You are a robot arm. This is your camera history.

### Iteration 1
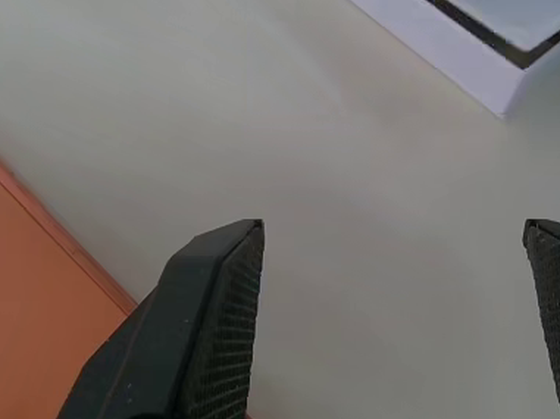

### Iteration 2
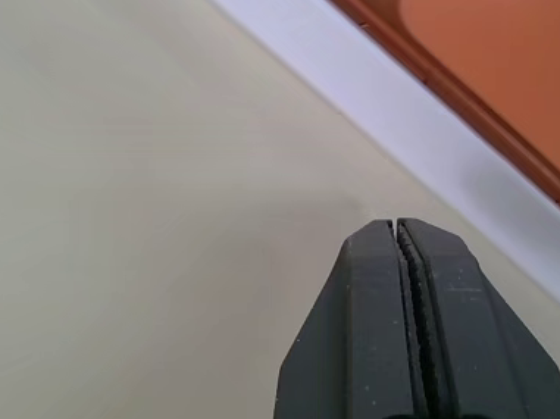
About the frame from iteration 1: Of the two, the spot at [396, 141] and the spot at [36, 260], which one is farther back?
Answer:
the spot at [396, 141]
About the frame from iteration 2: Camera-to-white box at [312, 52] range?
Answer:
12 cm
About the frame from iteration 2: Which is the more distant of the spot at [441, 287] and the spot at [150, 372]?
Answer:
the spot at [150, 372]
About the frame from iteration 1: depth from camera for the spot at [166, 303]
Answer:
7 cm
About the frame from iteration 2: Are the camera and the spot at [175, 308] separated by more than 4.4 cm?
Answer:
yes
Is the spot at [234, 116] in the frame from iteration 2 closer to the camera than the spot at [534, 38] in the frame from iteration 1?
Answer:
yes
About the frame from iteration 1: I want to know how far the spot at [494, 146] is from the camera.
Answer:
19 cm
